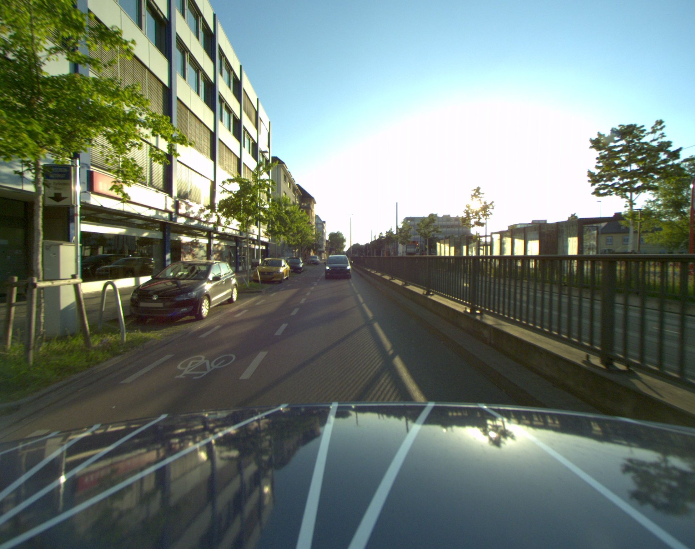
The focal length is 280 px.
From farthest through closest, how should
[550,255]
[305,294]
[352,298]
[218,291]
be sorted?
[550,255] > [305,294] > [352,298] > [218,291]

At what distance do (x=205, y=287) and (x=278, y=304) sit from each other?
3263 mm

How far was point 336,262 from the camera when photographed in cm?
2139

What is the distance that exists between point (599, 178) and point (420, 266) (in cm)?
679

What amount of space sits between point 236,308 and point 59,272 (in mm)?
5848

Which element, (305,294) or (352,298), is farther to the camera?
(305,294)

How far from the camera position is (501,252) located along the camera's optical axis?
61.7 feet

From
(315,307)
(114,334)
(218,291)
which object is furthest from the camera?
(315,307)

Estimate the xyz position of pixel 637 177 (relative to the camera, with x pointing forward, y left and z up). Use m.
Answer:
(8.65, -8.52, 2.87)

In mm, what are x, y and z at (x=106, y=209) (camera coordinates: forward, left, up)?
(9886, 8843, 2379)

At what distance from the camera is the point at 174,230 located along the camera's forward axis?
16.9 meters

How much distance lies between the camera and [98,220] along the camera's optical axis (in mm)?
12807

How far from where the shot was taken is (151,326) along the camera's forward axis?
6757mm

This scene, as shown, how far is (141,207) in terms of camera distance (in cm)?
1143

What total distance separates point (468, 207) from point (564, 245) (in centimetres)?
586

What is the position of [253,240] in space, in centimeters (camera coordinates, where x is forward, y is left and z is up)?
(2920, 995, 361)

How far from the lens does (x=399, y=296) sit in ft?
33.1

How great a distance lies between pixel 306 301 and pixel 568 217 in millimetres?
31607

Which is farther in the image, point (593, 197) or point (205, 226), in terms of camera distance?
point (205, 226)

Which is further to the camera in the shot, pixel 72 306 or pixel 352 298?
pixel 352 298

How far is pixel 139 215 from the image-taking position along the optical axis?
11.6 metres

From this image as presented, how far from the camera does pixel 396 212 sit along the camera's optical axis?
4489cm

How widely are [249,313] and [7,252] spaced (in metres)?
7.63
